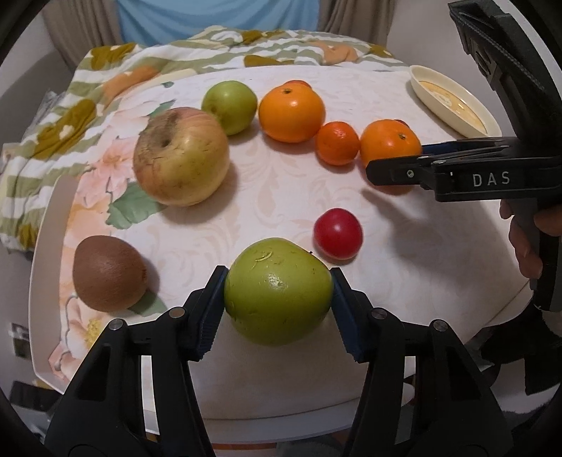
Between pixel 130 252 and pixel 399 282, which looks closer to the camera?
pixel 130 252

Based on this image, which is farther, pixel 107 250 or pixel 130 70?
pixel 130 70

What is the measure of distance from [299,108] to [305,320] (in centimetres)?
14.8

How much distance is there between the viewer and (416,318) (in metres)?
0.124

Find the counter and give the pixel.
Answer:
[288, 196]

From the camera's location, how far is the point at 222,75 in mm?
253

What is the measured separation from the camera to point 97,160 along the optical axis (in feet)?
0.586

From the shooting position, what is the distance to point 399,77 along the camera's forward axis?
285 mm

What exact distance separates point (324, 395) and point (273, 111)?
0.669 feet

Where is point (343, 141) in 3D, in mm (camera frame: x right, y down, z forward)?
(49, -67, 155)

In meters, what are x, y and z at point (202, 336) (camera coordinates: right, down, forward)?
(-0.029, 0.040, 0.070)

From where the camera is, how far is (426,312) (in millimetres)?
126

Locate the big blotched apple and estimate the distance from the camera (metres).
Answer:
(181, 156), 0.112 metres

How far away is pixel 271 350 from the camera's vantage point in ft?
0.387

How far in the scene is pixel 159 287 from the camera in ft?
0.433

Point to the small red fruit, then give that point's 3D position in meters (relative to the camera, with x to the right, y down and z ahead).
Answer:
[338, 233], at (0.034, 0.003, 0.127)

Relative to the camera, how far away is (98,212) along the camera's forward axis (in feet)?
0.505

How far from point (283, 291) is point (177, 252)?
0.093 meters

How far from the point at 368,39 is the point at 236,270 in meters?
1.671

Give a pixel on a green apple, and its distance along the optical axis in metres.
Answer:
(278, 290), 0.088 metres

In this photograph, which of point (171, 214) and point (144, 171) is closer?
point (144, 171)
